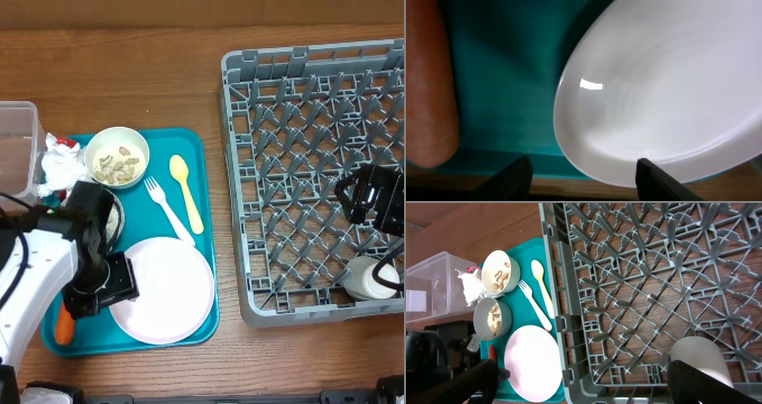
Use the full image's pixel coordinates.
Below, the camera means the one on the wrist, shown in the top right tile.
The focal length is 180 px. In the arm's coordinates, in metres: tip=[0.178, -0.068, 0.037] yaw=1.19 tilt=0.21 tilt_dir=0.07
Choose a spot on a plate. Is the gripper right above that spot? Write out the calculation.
Plate: pixel (661, 84)
Spot straight below the gripper: (577, 110)
Offset right in the image ≈ 0.059 m
Offset up in the image ≈ 0.019 m
Image right, in the arm's axes = (cos(yaw), sin(yaw)) = (cos(1.19), sin(1.19)) = (0.372, 0.928)
Image up, in the arm's axes = (-sin(yaw), cos(yaw)) = (-0.928, 0.372)
Move = offset right * image right + offset up * image up = 0.059 * (0.372, 0.928) + 0.019 * (-0.928, 0.372) = (0.004, 0.062) m
Target = tip + move = (0.178, -0.068) + (0.004, 0.062) = (0.182, -0.006) m
Length of the move = sqrt(0.004^2 + 0.062^2) = 0.062 m
Lined up (within 0.02 m)? 0.062 >= 0.02, so no
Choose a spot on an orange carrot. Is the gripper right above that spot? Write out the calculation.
Orange carrot: pixel (429, 84)
Spot straight below the gripper: (577, 110)
Offset right in the image ≈ -0.077 m
Offset up in the image ≈ 0.035 m
Image right, in the arm's axes = (cos(yaw), sin(yaw)) = (cos(1.19), sin(1.19)) = (0.372, 0.928)
Image up, in the arm's axes = (-sin(yaw), cos(yaw)) = (-0.928, 0.372)
Move = offset right * image right + offset up * image up = -0.077 * (0.372, 0.928) + 0.035 * (-0.928, 0.372) = (-0.061, -0.058) m
Target = tip + move = (0.178, -0.068) + (-0.061, -0.058) = (0.117, -0.126) m
Length of the move = sqrt((-0.061)^2 + (-0.058)^2) = 0.084 m
Lined up (within 0.02 m)? 0.084 >= 0.02, so no
